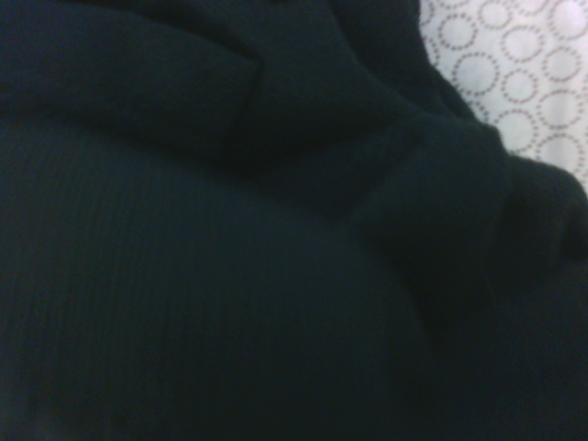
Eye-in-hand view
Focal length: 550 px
The camera is separated from the spot at pixel (x=438, y=56) by 23 cm.
